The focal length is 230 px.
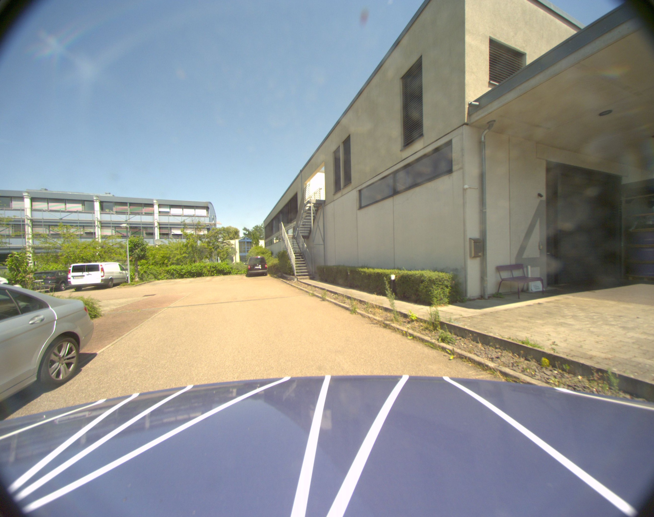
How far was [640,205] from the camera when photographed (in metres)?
9.90

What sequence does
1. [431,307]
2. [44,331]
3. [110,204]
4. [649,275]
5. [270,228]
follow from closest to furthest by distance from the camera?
[44,331] → [431,307] → [649,275] → [110,204] → [270,228]

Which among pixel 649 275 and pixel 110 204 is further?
pixel 110 204

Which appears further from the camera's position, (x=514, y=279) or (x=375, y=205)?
(x=375, y=205)

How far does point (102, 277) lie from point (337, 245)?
16.1 metres

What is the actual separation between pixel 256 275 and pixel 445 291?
18064 millimetres

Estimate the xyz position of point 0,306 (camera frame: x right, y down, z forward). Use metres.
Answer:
(-3.69, 0.51, 2.59)

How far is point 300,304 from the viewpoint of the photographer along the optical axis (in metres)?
8.60

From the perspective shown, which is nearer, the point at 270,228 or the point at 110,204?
the point at 110,204

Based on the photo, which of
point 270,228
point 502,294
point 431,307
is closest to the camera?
point 431,307

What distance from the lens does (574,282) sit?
8.83m

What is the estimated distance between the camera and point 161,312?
7954 mm

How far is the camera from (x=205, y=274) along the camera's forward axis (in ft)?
75.2

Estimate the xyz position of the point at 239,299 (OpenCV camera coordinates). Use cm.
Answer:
(-387, 168, 1002)

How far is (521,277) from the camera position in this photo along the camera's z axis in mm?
6879

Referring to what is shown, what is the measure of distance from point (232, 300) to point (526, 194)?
11.3 meters

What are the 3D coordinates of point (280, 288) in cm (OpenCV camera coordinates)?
(-279, 159, 1328)

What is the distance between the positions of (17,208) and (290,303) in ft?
126

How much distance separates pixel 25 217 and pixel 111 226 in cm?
781

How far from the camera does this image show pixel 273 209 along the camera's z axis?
119 ft

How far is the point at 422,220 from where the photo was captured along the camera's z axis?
7.47 metres

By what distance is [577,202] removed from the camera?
28.8ft

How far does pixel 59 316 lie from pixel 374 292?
24.1 feet
